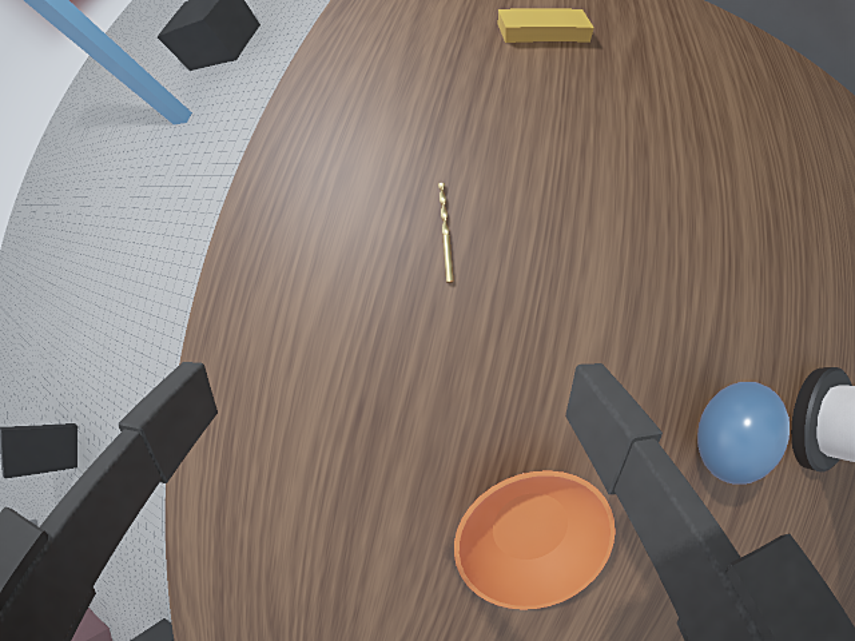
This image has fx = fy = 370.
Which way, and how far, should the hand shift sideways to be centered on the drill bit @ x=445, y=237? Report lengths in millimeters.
Close to 27 mm to the right.
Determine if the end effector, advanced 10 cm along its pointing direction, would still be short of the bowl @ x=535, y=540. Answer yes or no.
No.
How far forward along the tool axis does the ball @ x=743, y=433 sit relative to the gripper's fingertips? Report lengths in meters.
Approx. 0.024 m.
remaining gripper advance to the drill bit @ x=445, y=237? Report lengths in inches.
Estimated 6.1 in.
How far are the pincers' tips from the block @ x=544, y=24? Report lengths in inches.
approx 13.2 in
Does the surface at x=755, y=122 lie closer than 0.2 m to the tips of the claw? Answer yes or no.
No.
